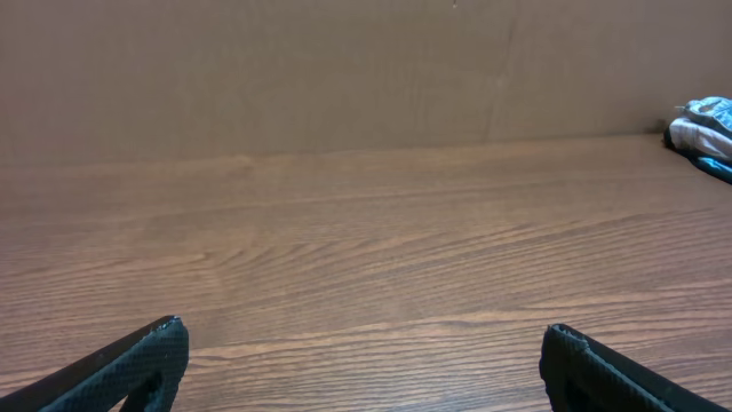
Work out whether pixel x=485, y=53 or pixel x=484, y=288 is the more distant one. Pixel x=485, y=53
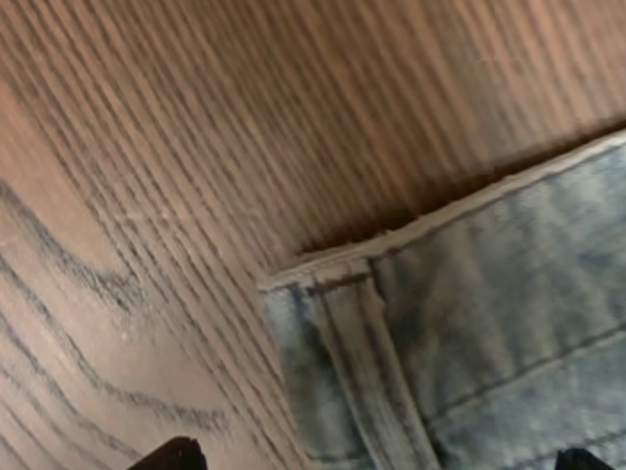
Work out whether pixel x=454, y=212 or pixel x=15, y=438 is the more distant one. Pixel x=15, y=438
